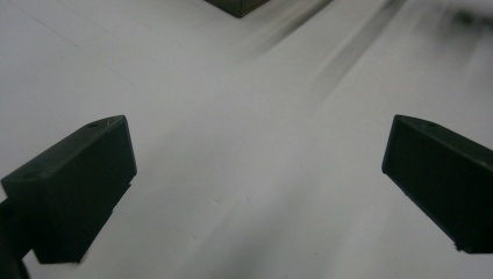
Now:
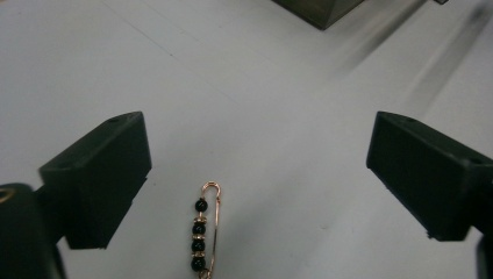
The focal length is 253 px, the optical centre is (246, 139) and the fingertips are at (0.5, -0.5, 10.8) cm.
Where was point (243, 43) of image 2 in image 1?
[156, 32]
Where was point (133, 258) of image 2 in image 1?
out of view
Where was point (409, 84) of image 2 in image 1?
[321, 63]
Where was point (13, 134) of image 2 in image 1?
out of view
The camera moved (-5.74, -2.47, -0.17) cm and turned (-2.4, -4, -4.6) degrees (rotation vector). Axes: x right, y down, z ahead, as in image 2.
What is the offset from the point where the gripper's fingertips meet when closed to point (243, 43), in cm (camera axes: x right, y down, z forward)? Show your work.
Same point in image 1: (156, 32)
Lens distortion: small
Without the rotation = (156, 32) rotated by (2.4, 4, 4.6) degrees = (183, 15)
Shift in x = 183 - 243 = -60 px
Pixels from centre = 183 - 246 = -63 px
Depth = (focal length × move right - pixels from centre × move ahead) / shift = (253 × (-5.74) - (-63) × (-0.17)) / (-60) = (-1452.22 - 10.71) / (-60) = -1462.93 / (-60) = 24.4 cm
Right of the camera = (x - centre x) × depth / focal length = (243 - 246) × 24.4 / 253 = -0.3 cm
Down from the camera = (y - centre y) × depth / focal length = (43 - 139) × 24.4 / 253 = -9.3 cm
From the fingertips = (right, down, depth) - fingertips = (-0.3, -9.3, 24.4) - (0.5, -0.5, 10.8) = (-0.8, -8.8, 13.6) cm
Between the fingers? no
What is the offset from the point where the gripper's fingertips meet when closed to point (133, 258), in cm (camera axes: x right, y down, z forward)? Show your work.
Same point in image 1: out of view, so can't triangulate
Depth ≈ 13.6 cm
Right of the camera ≈ -6.2 cm
Down from the camera ≈ 6.5 cm
From the fingertips = (right, down, depth) - fingertips = (-6.2, 6.5, 13.6) - (0.5, -0.5, 10.8) = (-6.7, 7.0, 2.8) cm
Between the fingers? no
